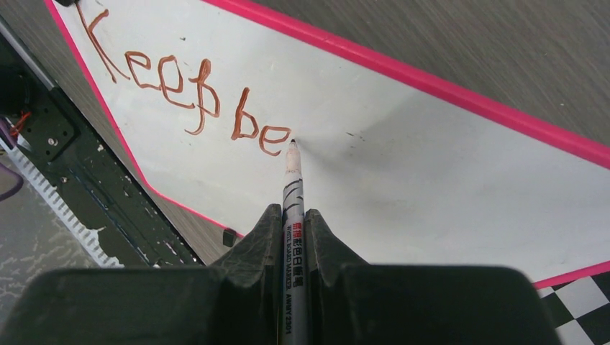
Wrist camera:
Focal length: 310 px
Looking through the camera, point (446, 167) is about 0.16 m away.
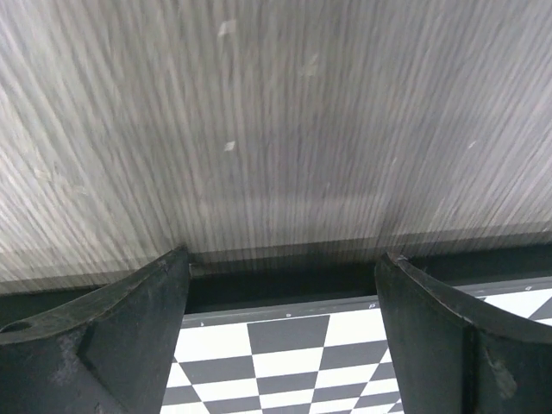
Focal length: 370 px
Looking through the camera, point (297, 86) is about 0.10 m away.
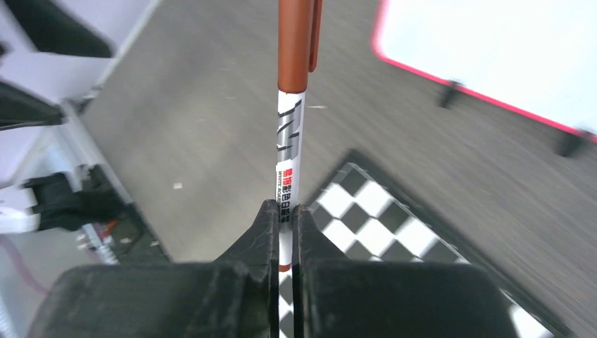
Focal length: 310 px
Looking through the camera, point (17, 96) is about 0.20 m away.
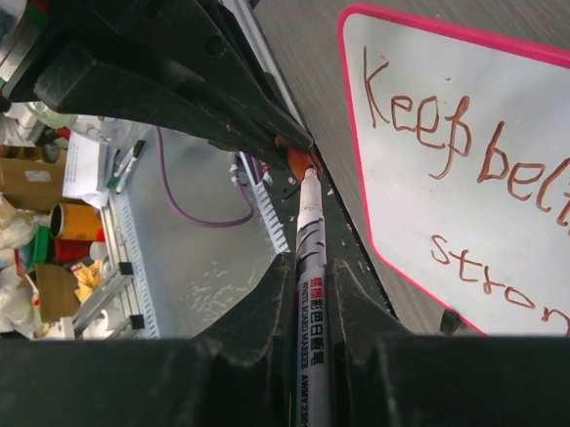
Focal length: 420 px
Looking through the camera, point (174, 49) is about 0.15 m away.
